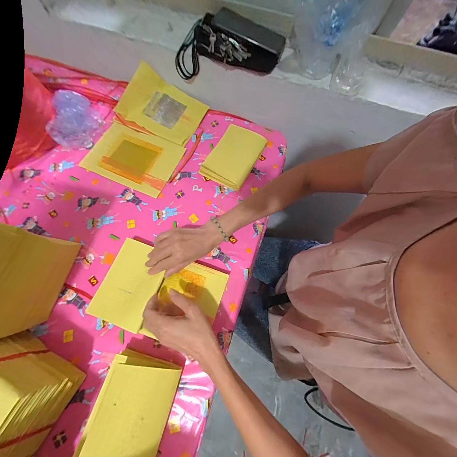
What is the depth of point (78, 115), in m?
0.505
